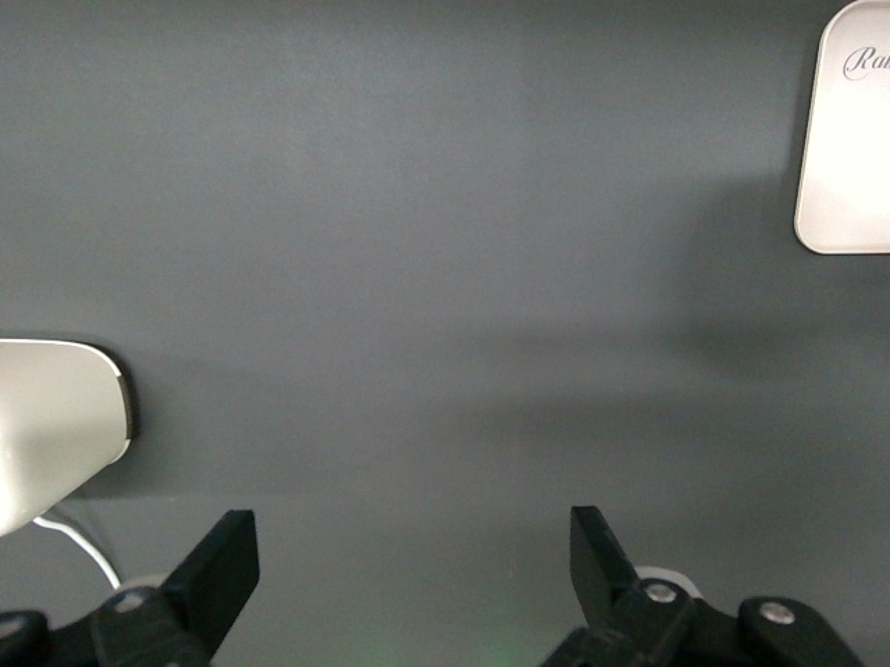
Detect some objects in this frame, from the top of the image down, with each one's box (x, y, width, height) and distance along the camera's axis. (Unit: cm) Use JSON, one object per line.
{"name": "white plastic device", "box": [795, 0, 95, 254], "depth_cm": 51.2}
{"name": "white plastic device", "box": [0, 339, 132, 197], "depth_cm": 46.9}

